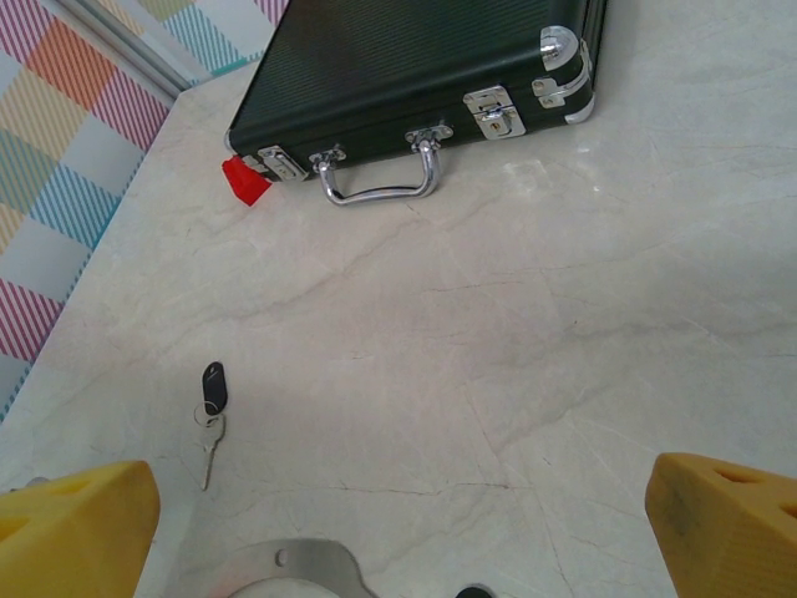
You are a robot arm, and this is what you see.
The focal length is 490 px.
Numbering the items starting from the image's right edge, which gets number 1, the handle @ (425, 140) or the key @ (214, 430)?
the handle

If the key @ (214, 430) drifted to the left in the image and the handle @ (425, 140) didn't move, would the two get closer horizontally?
no

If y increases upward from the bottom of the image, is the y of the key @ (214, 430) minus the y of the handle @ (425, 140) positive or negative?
negative

